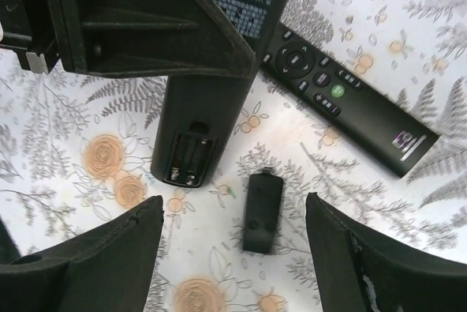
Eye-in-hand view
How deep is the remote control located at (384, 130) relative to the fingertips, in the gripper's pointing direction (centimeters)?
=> 7.1cm
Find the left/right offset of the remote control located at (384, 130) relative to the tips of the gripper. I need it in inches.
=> right by 4.0in
